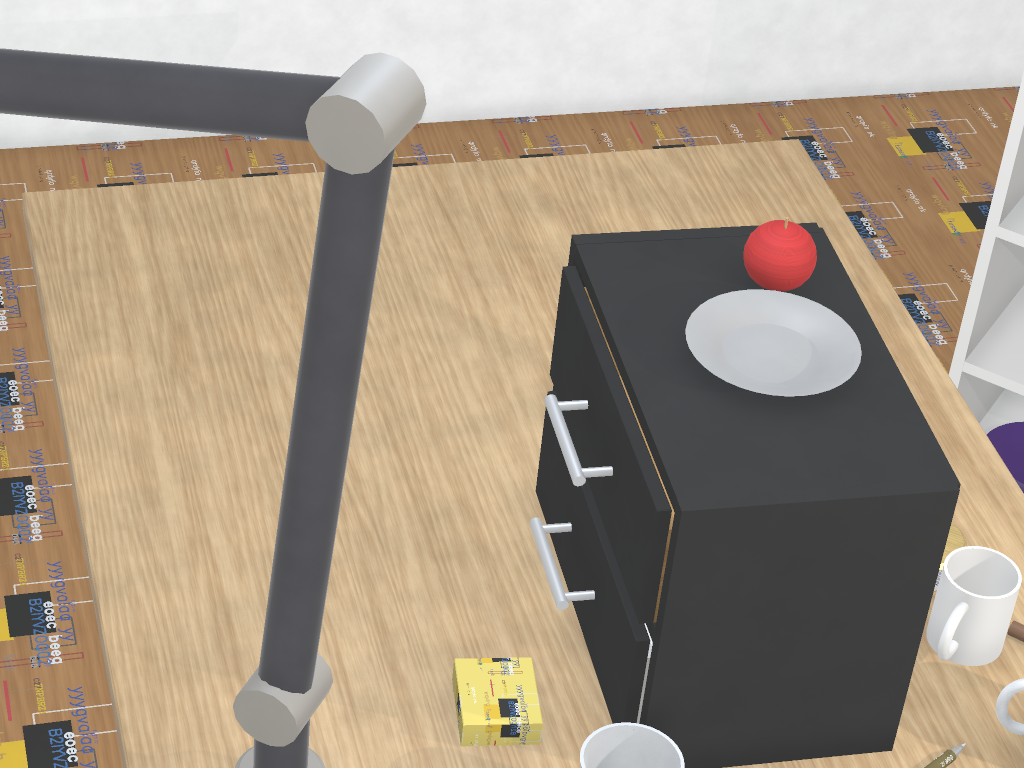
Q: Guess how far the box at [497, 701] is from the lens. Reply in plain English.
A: The camera depth at the box at [497, 701] is 2.06 m.
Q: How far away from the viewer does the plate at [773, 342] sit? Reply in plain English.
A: In this image, the depth of the plate at [773, 342] is roughly 2.04 m.
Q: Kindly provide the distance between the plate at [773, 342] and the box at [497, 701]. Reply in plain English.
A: From the plate at [773, 342] to the box at [497, 701] it is 0.38 m.
